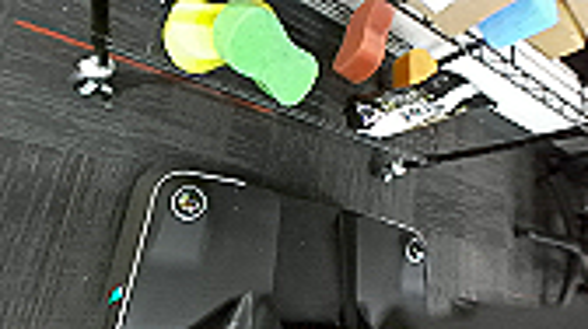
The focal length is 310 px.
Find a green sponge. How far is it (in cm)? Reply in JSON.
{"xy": [257, 50], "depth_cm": 54.8}
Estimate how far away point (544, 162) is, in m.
1.74
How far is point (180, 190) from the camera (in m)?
0.50
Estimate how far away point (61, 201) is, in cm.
65.9
